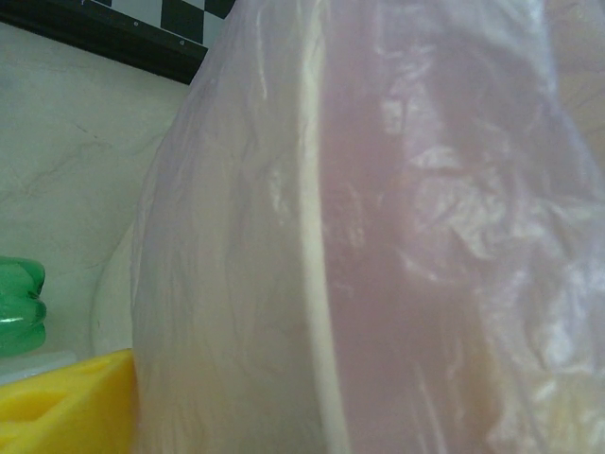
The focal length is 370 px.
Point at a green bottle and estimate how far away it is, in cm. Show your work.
Position in the image: (22, 276)
Edge pixels: (23, 259), (23, 352)
Size in pixels = 352 − 259 = 93 px
Physical size ≈ 5.7 cm
Distance from the camera = focal length × physical size / size in pixels = 370 × 5.7 / 93 = 22.7 cm
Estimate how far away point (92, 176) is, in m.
0.303
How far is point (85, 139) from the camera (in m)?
0.306
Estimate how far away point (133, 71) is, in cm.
34.4
